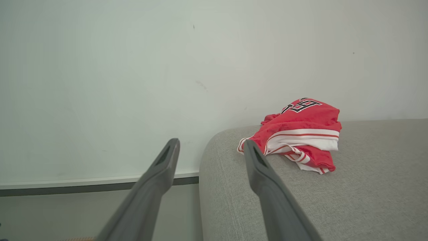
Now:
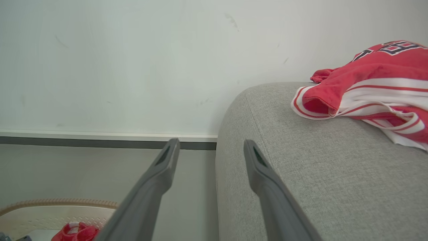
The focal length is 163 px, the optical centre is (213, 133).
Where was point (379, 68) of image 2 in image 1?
[284, 125]
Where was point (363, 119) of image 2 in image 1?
[285, 155]
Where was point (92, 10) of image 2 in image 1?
[96, 86]
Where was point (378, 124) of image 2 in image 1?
[291, 157]
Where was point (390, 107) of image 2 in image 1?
[293, 147]
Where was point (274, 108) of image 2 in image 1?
[231, 151]
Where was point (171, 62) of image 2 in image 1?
[158, 116]
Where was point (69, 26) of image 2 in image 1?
[76, 97]
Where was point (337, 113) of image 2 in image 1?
[267, 153]
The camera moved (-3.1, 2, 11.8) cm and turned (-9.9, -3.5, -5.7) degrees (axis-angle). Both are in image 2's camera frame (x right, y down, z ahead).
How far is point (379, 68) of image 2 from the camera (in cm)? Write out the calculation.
Match in image 1: (284, 125)
Lens distortion: too large to triangulate
Depth ≈ 16.9 cm
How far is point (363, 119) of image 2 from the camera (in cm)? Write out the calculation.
Match in image 1: (285, 155)
Lens distortion: too large to triangulate
Depth ≈ 19.6 cm
